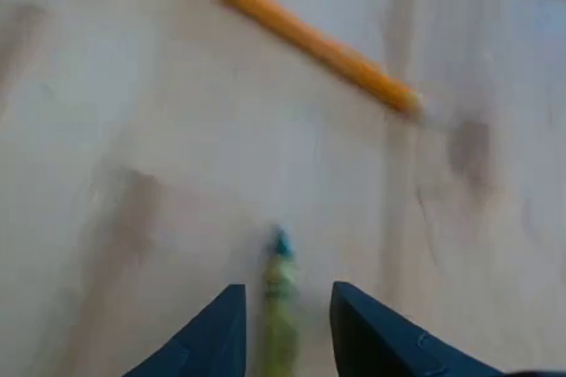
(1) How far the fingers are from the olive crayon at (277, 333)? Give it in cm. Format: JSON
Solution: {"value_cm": 1}
